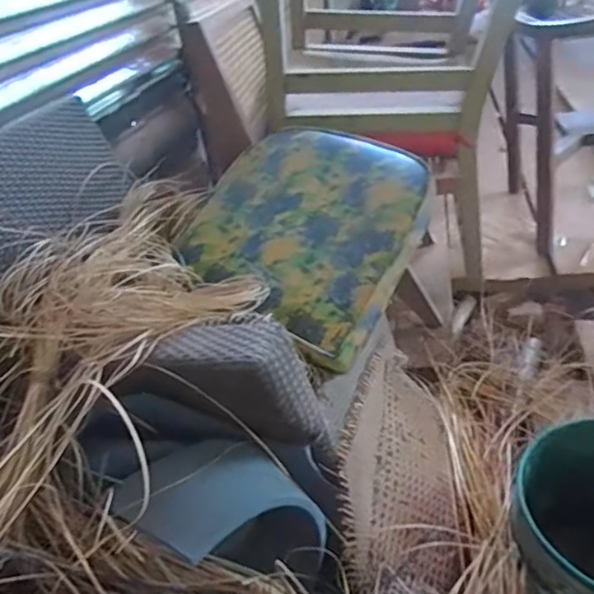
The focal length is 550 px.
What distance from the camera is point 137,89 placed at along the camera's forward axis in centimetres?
137.7

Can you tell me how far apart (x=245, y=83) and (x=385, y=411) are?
832mm

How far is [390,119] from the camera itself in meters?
1.268

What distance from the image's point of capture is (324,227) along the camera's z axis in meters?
0.993

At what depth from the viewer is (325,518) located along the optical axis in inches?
31.99

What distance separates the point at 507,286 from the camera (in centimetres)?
165.0

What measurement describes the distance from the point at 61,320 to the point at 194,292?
0.671 ft

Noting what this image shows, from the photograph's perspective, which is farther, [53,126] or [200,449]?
[53,126]

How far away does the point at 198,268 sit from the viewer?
1.029m

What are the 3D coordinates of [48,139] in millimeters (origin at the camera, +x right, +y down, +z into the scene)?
(-484, -308, 1064)

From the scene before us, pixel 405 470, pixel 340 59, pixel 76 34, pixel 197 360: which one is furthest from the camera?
pixel 340 59

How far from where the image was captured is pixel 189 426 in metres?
0.908

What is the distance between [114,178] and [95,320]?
45.0cm

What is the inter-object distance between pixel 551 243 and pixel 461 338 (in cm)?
42.4

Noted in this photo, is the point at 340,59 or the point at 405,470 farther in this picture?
the point at 340,59

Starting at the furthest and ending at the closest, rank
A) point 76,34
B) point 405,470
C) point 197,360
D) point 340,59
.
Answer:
point 340,59 → point 76,34 → point 405,470 → point 197,360

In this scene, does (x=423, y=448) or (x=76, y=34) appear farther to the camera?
(x=76, y=34)

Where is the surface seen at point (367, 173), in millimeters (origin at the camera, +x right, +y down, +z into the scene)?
(132, -233, 1020)

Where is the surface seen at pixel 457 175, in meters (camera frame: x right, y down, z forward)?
(0.385, -0.292, 1.296)

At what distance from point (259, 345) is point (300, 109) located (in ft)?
2.383

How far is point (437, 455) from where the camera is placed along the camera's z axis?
1088 mm

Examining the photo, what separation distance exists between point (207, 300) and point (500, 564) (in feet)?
2.157

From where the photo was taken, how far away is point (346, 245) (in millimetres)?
960
